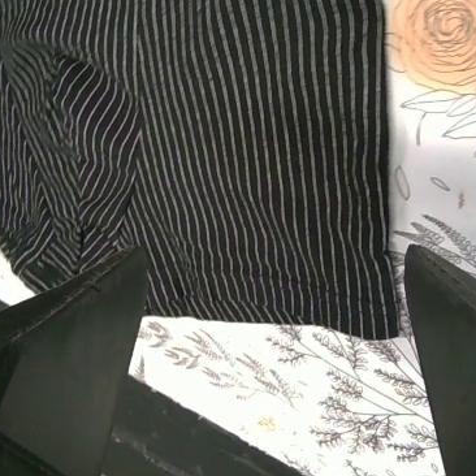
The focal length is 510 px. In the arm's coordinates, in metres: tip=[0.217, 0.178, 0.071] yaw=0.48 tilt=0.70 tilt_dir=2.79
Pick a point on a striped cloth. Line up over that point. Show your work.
Striped cloth: at (125, 59)
Spot straight below the gripper: (352, 193)
Offset right in the image ≈ -0.108 m
Offset up in the image ≈ 0.045 m
Image right, in the arm's axes = (cos(yaw), sin(yaw)) = (cos(0.48), sin(0.48)) = (0.887, 0.462)
Image up, in the arm's axes = (-sin(yaw), cos(yaw)) = (-0.462, 0.887)
Move = offset right × image right + offset up × image up = -0.108 × (0.887, 0.462) + 0.045 × (-0.462, 0.887) = (-0.117, -0.010) m
Goal = tip + move = (0.217, 0.178) + (-0.117, -0.010) = (0.100, 0.168) m
Distance to move = √((-0.117)² + (-0.010)²) = 0.117 m
Lined up to begin with (within 0.02 m)? 0.117 ≥ 0.02, so no
